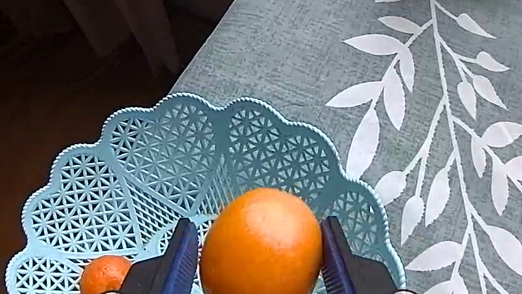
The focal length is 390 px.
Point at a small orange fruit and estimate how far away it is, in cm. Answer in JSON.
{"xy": [259, 265], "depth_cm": 9.3}
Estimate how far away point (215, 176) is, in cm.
23.2
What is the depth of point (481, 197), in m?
0.212
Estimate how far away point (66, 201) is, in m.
0.206
